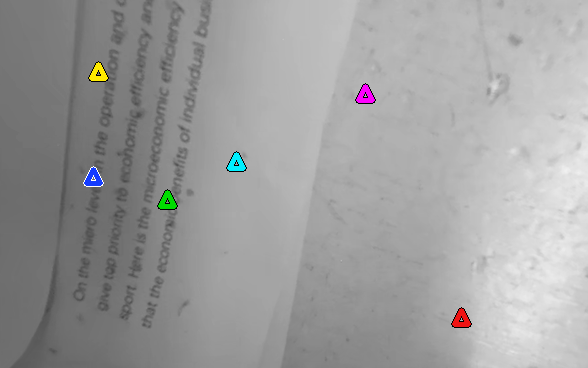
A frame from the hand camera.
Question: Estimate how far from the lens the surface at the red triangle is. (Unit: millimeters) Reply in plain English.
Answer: Along the camera's viewing axis, the surface at the red triangle is 107 mm out.

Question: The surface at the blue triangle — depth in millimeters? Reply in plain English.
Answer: The distance from the camera to the surface at the blue triangle comes out to 114 mm.

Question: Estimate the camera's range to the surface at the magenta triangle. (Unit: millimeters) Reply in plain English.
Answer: The surface at the magenta triangle appears at a camera distance of 101 mm.

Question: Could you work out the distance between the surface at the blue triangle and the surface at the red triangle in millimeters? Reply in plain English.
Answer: Measured point to point, the surface at the blue triangle and the surface at the red triangle are 97 mm apart.

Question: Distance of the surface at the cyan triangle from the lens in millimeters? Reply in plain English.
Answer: From where the picture was taken, the surface at the cyan triangle is about 107 mm away.

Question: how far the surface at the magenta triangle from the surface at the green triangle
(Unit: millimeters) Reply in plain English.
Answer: The distance separating the surface at the magenta triangle and the surface at the green triangle is roughly 53 mm.

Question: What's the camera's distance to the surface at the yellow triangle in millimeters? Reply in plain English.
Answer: The z-distance from the camera to the surface at the yellow triangle is 109 mm.

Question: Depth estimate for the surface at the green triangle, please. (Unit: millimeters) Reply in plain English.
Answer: From the lens, the surface at the green triangle is about 112 mm away.

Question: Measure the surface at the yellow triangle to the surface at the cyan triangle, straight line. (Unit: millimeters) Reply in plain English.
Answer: The distance of the surface at the yellow triangle from the surface at the cyan triangle is about 36 mm.

